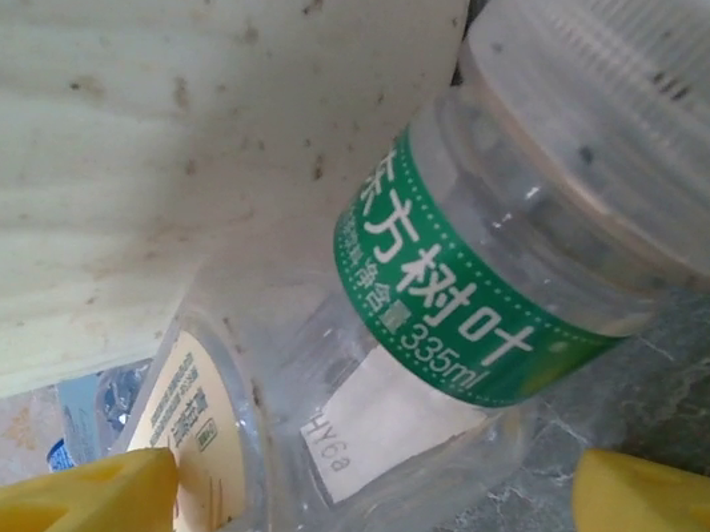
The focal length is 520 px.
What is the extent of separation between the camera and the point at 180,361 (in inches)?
3.50

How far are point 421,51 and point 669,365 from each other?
0.071 m

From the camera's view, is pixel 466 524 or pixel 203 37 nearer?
pixel 203 37

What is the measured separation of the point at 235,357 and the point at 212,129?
0.036 m

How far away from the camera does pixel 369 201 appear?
0.065 meters

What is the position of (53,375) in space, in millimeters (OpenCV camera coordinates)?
(-65, 24, 114)

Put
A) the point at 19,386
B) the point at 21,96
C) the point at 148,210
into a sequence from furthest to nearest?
the point at 19,386, the point at 148,210, the point at 21,96

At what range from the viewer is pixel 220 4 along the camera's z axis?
7.4 centimetres

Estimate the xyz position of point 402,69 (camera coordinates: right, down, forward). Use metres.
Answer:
(0.009, -0.037, 0.100)

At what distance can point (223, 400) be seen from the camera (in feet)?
0.254

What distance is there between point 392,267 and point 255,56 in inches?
1.67

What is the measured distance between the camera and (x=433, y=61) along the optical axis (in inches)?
4.07

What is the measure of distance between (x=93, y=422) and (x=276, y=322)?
0.418ft

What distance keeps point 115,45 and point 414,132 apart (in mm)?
40

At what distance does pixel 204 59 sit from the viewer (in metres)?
0.076

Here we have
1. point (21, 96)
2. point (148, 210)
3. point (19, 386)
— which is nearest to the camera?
point (21, 96)

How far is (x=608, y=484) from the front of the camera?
0.079 meters

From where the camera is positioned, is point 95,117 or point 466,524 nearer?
point 95,117

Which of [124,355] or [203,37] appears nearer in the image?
[203,37]

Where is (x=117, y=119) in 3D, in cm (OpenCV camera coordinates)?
(-3.2, -2.0, 7.3)

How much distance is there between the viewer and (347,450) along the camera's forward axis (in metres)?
0.069

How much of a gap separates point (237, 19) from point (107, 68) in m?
0.020

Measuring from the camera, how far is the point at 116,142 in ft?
0.244
